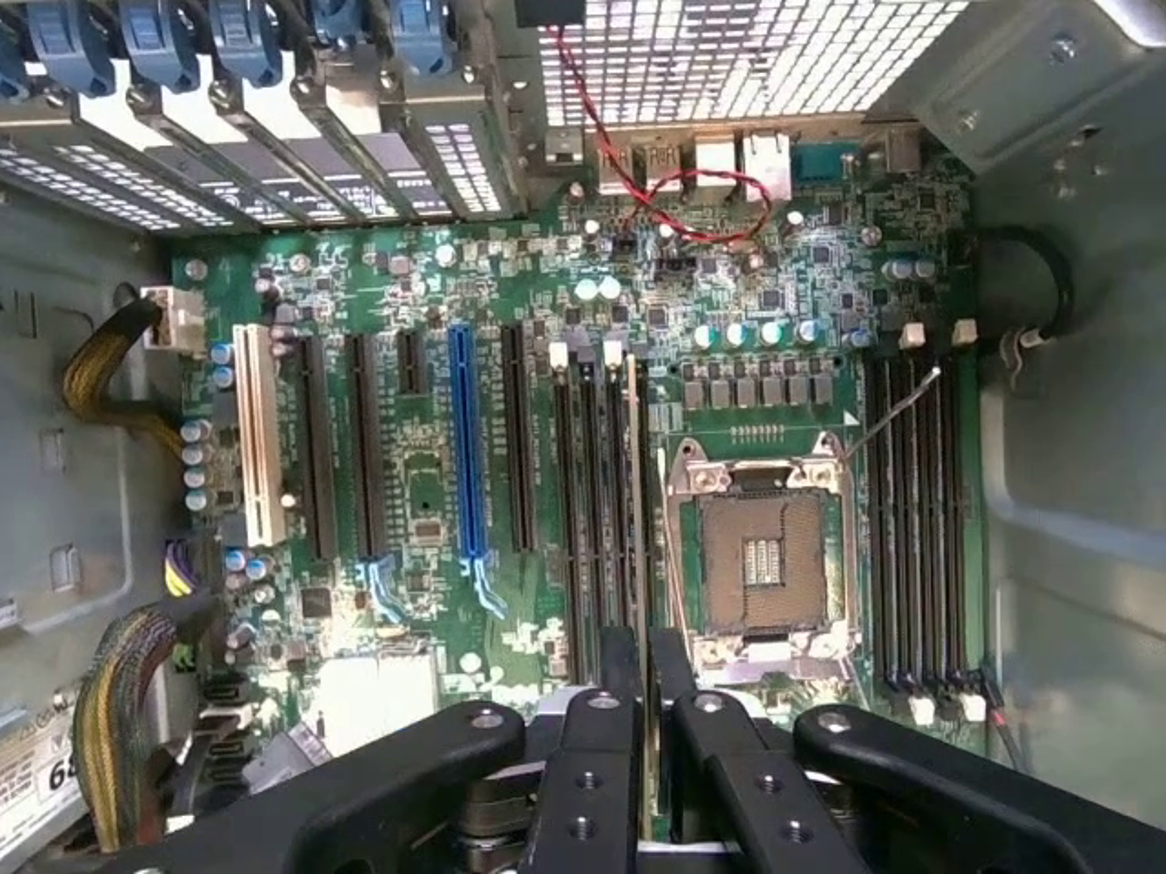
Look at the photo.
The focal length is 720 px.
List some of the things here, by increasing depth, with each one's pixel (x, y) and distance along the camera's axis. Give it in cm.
- blue plastic clip: [243, 30], 15.9 cm
- blue plastic clip: [159, 44], 16.0 cm
- blue plastic clip: [73, 51], 16.1 cm
- blue plastic clip: [419, 37], 16.3 cm
- black and yellow cable bundle: [90, 370], 21.8 cm
- red wire: [605, 144], 25.7 cm
- white expansion slot: [252, 343], 27.0 cm
- black memory slot: [319, 512], 28.0 cm
- black memory slot: [410, 343], 28.0 cm
- black memory slot: [520, 452], 28.1 cm
- black memory slot: [367, 456], 28.1 cm
- black memory slot: [616, 412], 28.3 cm
- blue expansion slot: [469, 461], 28.4 cm
- black memory slot: [565, 437], 28.6 cm
- black memory slot: [948, 385], 28.6 cm
- black memory slot: [928, 425], 28.6 cm
- green motherboard: [434, 463], 28.8 cm
- black memory slot: [882, 578], 28.9 cm

